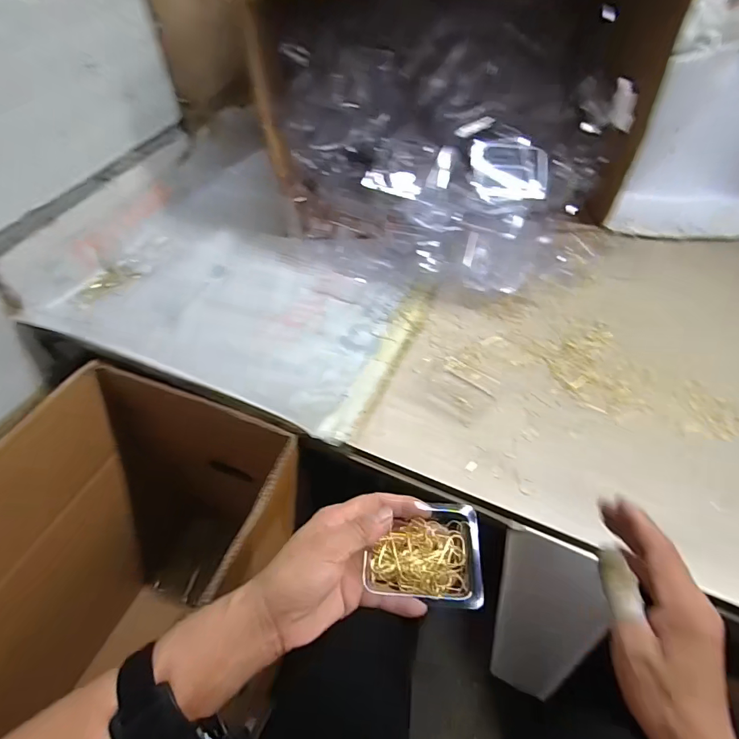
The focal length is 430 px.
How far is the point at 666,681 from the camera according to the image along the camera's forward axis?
25.1cm

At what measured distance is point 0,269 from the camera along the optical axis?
54.3 centimetres

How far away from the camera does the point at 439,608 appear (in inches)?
38.91

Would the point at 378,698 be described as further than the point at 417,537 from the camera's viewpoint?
Yes

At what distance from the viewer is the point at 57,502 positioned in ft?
1.92

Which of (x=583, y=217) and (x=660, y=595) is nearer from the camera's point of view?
(x=660, y=595)

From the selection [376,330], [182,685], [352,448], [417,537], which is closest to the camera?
[182,685]

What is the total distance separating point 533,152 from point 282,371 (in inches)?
16.98

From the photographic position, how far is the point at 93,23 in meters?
0.56

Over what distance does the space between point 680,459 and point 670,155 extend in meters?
0.64

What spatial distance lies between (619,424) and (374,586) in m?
0.35

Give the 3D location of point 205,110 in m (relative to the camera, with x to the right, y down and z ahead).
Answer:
(-0.284, -0.449, 0.758)

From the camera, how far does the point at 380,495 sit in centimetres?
34.5

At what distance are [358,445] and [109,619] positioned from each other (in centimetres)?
56.4

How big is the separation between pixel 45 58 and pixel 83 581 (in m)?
0.70

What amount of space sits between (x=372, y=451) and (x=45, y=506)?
0.46 m

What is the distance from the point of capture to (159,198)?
743 millimetres

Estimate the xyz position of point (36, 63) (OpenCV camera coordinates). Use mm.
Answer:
(-392, -361, 514)

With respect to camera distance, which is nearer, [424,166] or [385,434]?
[385,434]

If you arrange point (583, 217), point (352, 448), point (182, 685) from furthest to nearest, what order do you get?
point (583, 217) > point (352, 448) > point (182, 685)

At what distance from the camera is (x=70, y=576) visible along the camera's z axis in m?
0.62

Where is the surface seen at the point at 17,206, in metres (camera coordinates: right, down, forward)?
(-0.445, -0.206, 0.548)

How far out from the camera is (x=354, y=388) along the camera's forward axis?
1.746 ft
